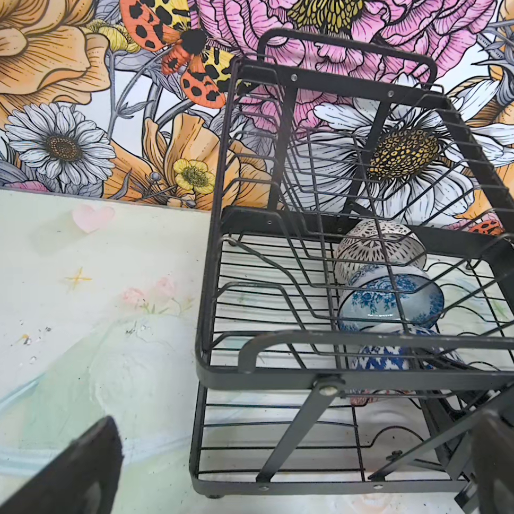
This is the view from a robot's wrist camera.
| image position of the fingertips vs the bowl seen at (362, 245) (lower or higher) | lower |
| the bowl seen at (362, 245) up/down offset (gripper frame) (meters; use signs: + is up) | -0.104 |
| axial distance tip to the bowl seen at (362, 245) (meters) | 0.296 |
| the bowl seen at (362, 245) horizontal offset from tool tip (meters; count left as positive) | -0.077 |
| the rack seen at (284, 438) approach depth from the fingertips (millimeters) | 74 |
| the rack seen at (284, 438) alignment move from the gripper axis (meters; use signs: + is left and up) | [0.006, -0.102] |
